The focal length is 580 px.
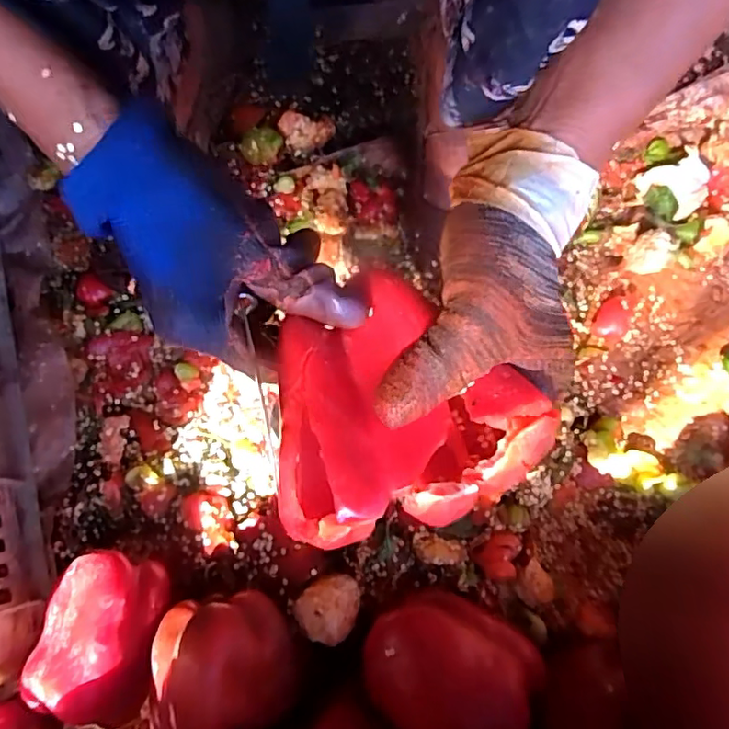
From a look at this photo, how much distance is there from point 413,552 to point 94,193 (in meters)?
0.30

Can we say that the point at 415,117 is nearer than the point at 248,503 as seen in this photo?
No

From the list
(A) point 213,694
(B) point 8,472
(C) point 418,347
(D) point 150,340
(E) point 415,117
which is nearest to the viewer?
(C) point 418,347

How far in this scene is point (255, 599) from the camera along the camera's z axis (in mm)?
372

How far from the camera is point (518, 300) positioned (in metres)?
0.24

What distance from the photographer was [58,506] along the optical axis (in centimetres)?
41.2

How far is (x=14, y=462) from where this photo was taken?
0.42m

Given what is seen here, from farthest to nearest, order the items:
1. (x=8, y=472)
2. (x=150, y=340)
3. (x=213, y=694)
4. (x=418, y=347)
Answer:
(x=150, y=340) → (x=8, y=472) → (x=213, y=694) → (x=418, y=347)

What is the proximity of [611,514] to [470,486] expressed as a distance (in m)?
0.25

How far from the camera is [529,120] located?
0.854ft

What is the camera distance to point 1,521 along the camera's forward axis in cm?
39.0

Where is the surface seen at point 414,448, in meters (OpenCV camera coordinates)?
(0.021, 0.036, 0.248)

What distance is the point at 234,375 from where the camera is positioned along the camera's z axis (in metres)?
0.45

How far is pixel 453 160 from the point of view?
42.6 cm

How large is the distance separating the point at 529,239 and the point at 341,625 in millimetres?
271

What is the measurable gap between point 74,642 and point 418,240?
365 mm

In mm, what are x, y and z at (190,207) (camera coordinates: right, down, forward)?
(-74, -67, 241)

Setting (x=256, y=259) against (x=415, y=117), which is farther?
(x=415, y=117)

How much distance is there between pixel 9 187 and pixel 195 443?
0.914 feet

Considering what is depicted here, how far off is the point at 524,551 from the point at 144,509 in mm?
270

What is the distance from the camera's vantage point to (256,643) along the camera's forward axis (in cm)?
35.0

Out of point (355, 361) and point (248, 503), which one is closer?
point (355, 361)

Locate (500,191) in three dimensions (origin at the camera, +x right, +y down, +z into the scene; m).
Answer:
(0.057, -0.073, 0.242)
